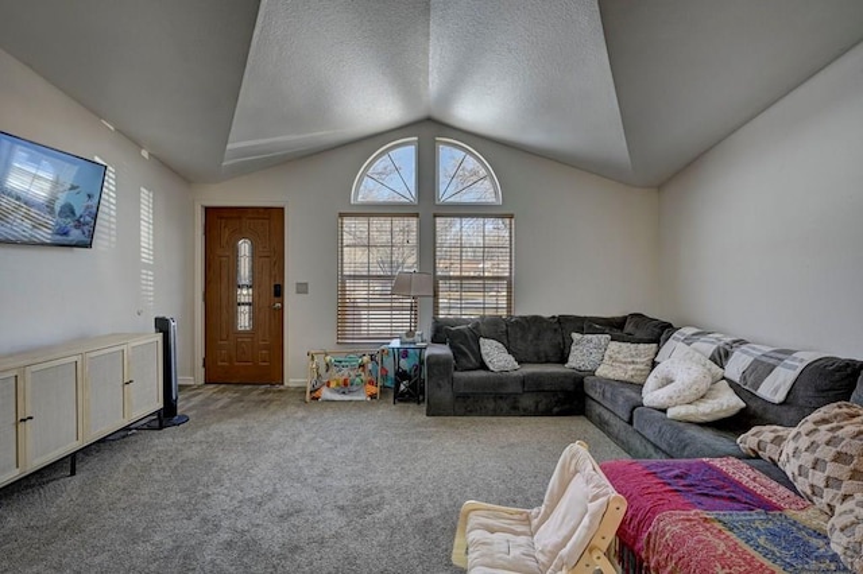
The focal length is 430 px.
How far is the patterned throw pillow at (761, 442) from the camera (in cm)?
210.5
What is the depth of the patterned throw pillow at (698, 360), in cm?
307.0
